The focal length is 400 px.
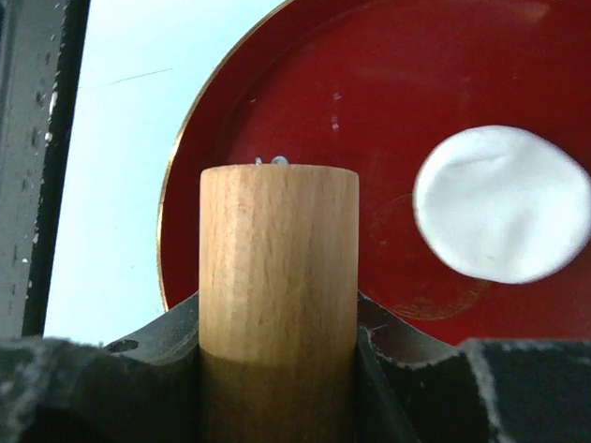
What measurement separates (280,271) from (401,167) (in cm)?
16.2

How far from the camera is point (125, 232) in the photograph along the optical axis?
275 millimetres

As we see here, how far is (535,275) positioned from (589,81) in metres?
0.097

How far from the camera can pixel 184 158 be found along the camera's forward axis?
0.780ft

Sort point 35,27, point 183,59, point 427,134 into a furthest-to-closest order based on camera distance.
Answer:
1. point 35,27
2. point 183,59
3. point 427,134

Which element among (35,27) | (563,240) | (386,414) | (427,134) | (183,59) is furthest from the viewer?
(35,27)

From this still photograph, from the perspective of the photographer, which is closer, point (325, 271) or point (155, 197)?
point (325, 271)

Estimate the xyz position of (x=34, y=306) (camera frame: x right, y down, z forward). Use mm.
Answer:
(-201, 66, 300)

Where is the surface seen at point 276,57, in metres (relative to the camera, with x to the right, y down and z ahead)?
(-0.011, -0.094, 0.230)

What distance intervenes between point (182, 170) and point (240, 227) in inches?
6.99

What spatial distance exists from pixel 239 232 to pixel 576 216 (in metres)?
0.181

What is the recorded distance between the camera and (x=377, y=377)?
0.215ft

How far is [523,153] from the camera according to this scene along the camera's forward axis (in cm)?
19.5

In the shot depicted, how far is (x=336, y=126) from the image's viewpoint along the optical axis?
0.749 feet

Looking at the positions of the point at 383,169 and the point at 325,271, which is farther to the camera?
the point at 383,169

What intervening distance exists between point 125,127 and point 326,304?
239 millimetres

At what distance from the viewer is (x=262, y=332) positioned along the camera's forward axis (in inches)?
2.96

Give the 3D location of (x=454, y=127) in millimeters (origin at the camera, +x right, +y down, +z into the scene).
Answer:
(83, -49, 212)

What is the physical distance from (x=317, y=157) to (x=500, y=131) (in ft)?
0.306

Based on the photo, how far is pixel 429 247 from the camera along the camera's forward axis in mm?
219

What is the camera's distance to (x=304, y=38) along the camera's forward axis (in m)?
0.225

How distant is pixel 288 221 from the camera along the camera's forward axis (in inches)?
2.93

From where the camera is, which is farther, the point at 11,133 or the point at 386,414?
the point at 11,133
